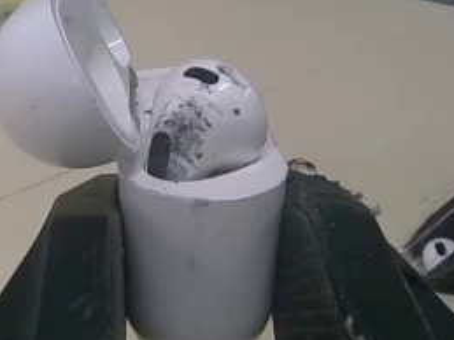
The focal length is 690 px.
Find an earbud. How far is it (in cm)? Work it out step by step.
Pixel: (205, 113)
Edge pixels: (206, 60), (206, 177)
Size in pixels = 177 - 60 = 117 px
Physical size: about 1.4 cm
Depth = focal length * physical size / size in pixels = 690 * 1.4 / 117 = 8.3 cm
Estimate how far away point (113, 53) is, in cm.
8.0
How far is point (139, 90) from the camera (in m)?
0.080
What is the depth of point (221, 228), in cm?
7.5
